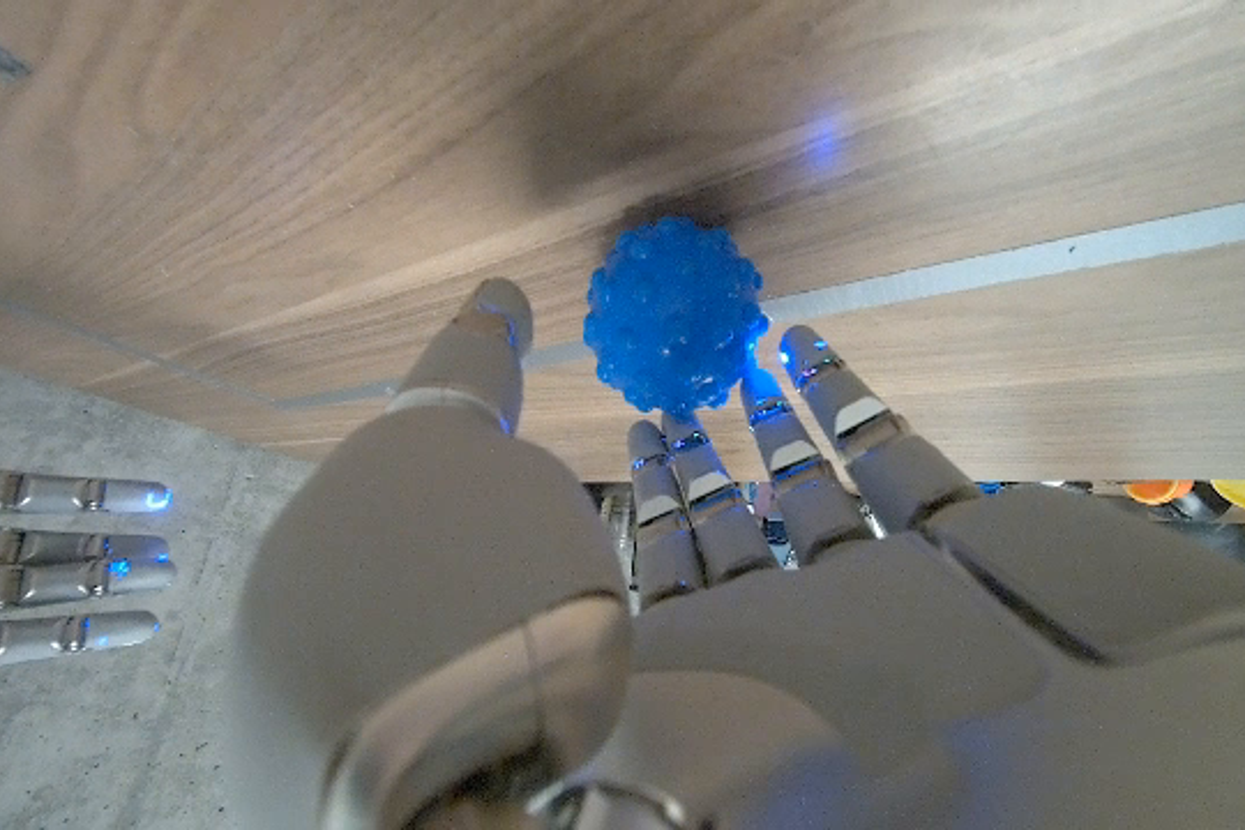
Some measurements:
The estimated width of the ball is 6.2 centimeters.
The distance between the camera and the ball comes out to 16.5 centimeters.
